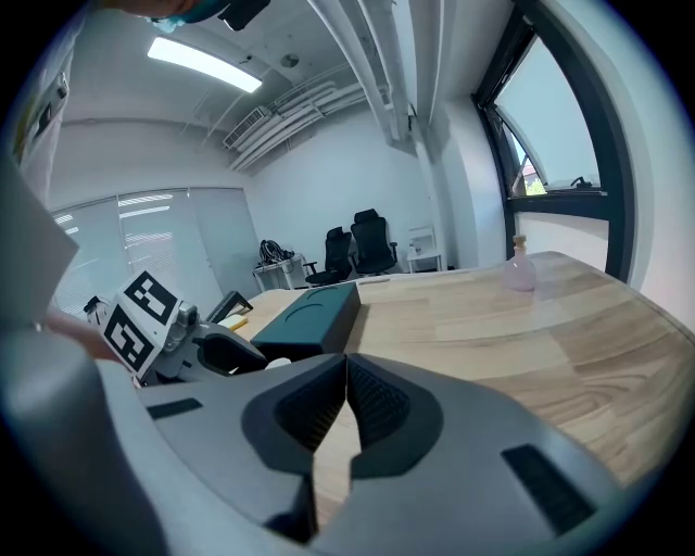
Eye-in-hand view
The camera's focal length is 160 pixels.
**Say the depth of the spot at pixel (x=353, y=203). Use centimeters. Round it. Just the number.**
240

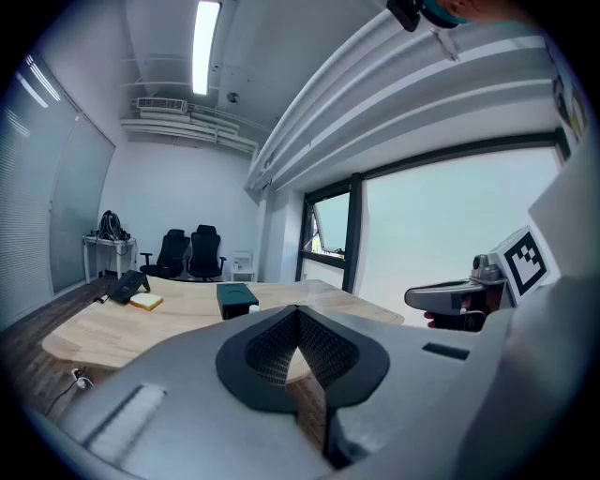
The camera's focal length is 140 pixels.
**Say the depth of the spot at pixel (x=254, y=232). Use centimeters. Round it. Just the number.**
288

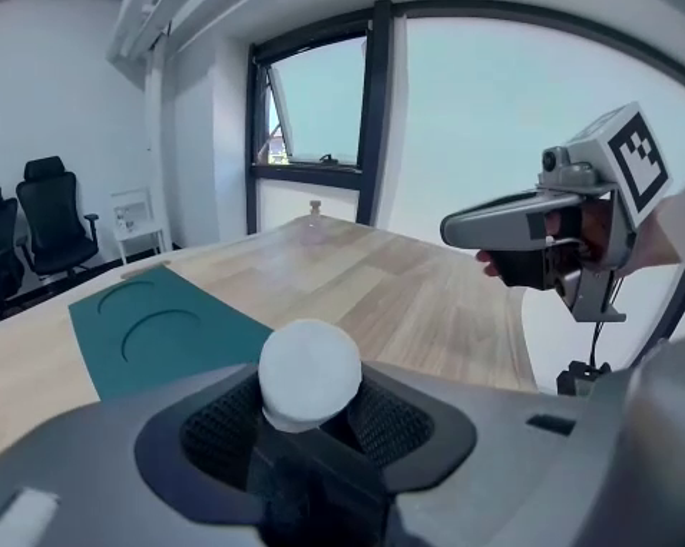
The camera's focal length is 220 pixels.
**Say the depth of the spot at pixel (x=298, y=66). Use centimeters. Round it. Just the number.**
104

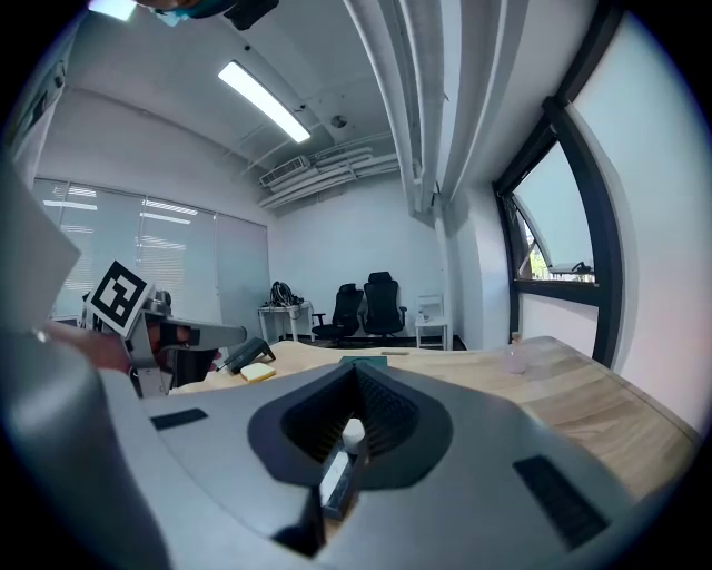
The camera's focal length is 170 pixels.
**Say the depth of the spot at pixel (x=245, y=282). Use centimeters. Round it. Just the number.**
265

